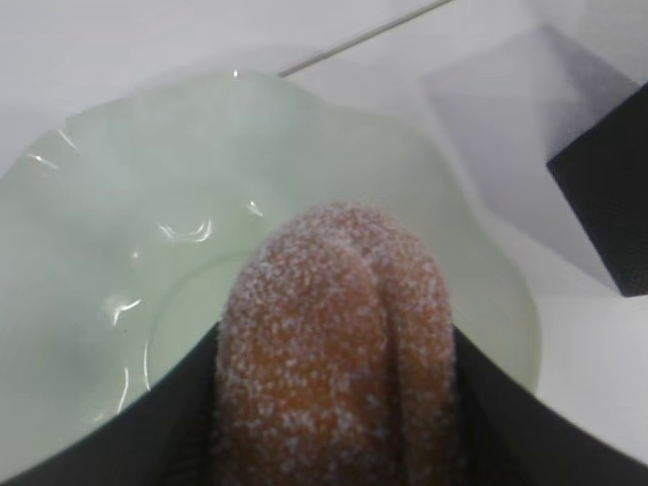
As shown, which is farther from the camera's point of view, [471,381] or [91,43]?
[91,43]

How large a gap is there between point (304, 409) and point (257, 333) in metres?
0.016

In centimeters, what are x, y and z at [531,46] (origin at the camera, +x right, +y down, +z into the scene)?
(10.7, -9.3, 26.0)

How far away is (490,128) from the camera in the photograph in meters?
0.250

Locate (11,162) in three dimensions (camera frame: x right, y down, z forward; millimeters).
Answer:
(-153, -31, 245)

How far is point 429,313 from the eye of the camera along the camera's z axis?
9.3cm

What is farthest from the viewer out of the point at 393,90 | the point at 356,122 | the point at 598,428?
the point at 393,90

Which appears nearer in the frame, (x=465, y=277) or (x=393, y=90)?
(x=465, y=277)

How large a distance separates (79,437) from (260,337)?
0.161 metres

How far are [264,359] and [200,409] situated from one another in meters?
0.013

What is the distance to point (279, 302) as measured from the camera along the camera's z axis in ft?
0.296

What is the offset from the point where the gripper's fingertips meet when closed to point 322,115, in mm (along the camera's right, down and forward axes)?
(-3, -74, 72)

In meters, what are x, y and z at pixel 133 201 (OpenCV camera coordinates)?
(-0.080, -0.010, 0.208)

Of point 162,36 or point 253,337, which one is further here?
point 162,36

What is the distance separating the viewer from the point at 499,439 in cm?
7.4

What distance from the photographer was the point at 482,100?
0.832 feet

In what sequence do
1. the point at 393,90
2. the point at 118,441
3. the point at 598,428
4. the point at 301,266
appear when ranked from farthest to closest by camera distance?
the point at 393,90 → the point at 598,428 → the point at 301,266 → the point at 118,441

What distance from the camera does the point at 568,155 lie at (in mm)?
219

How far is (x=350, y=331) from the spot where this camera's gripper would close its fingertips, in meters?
0.037

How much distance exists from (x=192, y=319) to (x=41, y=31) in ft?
0.565

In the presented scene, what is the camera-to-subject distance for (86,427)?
0.208 meters

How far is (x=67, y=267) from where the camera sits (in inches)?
8.03

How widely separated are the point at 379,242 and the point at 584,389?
0.176 meters

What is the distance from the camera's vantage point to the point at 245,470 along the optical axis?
0.265 ft

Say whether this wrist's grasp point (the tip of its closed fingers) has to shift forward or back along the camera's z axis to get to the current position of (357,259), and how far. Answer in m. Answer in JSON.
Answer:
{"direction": "back", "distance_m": 0.026}

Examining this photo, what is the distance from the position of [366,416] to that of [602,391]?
18.8cm

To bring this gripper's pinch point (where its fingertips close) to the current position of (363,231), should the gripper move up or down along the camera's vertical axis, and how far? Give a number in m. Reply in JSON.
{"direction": "up", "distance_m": 0.031}
